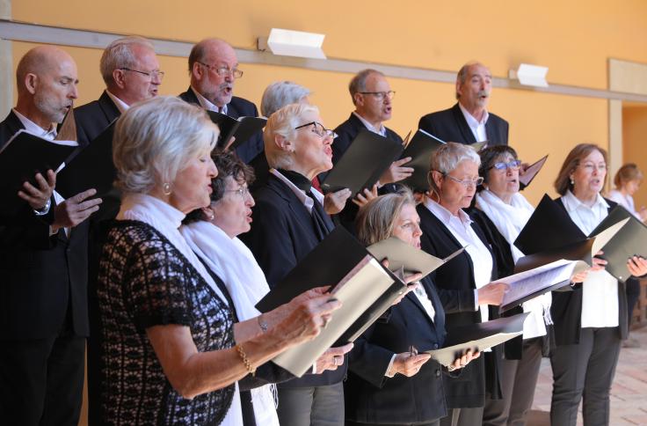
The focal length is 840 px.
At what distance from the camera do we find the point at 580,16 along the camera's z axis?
9039 millimetres

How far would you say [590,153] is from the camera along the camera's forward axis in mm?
4461

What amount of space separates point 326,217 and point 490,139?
2.57m

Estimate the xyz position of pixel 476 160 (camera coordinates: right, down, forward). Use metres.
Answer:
(0.71, -0.24, 3.87)

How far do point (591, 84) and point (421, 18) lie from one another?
8.84 feet

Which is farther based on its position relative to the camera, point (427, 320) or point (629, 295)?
point (629, 295)

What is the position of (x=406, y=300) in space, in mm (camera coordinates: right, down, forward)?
(307, 323, 3090)

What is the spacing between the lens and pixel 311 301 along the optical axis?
1.70m

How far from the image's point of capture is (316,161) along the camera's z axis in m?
3.04

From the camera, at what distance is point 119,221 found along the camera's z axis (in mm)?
1795

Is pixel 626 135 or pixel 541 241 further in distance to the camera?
pixel 626 135

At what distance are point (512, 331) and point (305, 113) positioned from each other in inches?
42.5

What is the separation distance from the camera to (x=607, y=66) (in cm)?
930

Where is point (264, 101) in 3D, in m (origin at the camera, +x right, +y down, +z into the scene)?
(-0.30, -0.56, 4.21)

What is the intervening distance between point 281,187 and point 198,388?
1362mm

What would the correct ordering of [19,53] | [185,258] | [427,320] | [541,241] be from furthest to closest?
1. [19,53]
2. [541,241]
3. [427,320]
4. [185,258]

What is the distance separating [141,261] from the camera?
5.58ft

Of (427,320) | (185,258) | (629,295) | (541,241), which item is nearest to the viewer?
(185,258)

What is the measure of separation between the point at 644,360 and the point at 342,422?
5192mm

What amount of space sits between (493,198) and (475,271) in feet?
2.21

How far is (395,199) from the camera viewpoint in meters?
3.13

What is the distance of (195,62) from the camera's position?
4109 millimetres

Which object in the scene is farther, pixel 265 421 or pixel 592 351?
pixel 592 351
